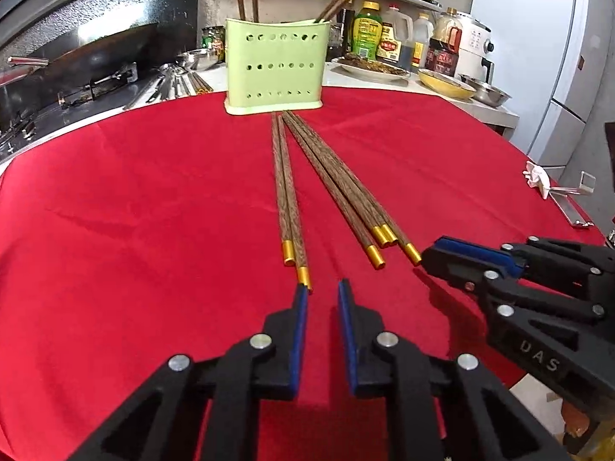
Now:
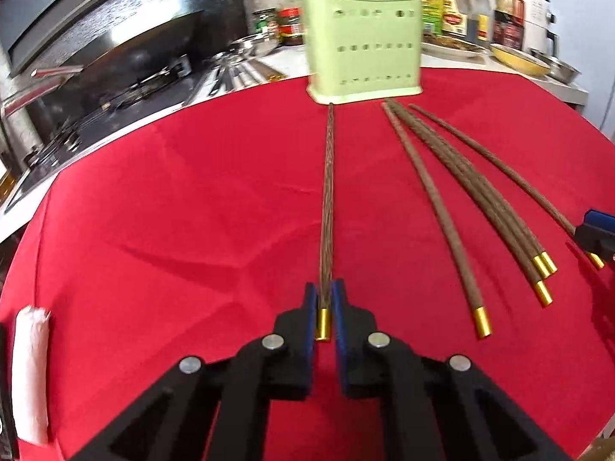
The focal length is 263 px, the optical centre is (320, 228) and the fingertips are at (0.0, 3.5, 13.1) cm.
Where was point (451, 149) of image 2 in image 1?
[320, 148]
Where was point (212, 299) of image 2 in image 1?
[115, 247]
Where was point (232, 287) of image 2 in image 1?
[129, 239]
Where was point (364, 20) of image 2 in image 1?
[272, 43]
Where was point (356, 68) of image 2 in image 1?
[261, 84]
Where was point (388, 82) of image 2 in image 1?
[289, 96]
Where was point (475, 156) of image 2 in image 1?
[344, 153]
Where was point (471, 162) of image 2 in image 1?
[337, 158]
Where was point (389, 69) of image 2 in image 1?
[291, 85]
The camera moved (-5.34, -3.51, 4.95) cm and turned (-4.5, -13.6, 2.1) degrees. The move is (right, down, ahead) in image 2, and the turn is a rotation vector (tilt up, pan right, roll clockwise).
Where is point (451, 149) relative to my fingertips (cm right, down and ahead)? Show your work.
Match in image 1: (320, 148)
Lens distortion: too large to triangulate
Estimated depth ≈ 20.1 cm
Right of the camera ≈ 11.4 cm
Down from the camera ≈ -6.8 cm
From the fingertips = (right, down, depth) − fingertips = (11.4, -6.8, 20.1) − (0.0, 3.5, 13.1) = (11.4, -10.3, 7.0) cm
Between the fingers? no
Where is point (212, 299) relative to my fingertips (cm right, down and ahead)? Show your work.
Match in image 1: (115, 247)
Lens distortion: large, but it has little effect on this depth
Corrected for the turn = (115, 247) rotated by (4.5, 13.6, -2.1) degrees = (202, 230)
Disparity in y = 230 − 299 = -69 px
Pixels from centre = 230 − 228 = 2 px
Depth = (focal length × move down − pixels from centre × move ahead) / disparity = (263 × (-3.51) − 2 × 4.95) / (-69) = (-923.13 − 9.9) / (-69) = -933.03 / (-69) = 13.5 cm
Right of the camera ≈ -6.0 cm
Down from the camera ≈ 4.0 cm
From the fingertips = (right, down, depth) − fingertips = (-6.0, 4.0, 13.5) − (0.0, 3.5, 13.1) = (-6.0, 0.5, 0.4) cm
Between the fingers? no
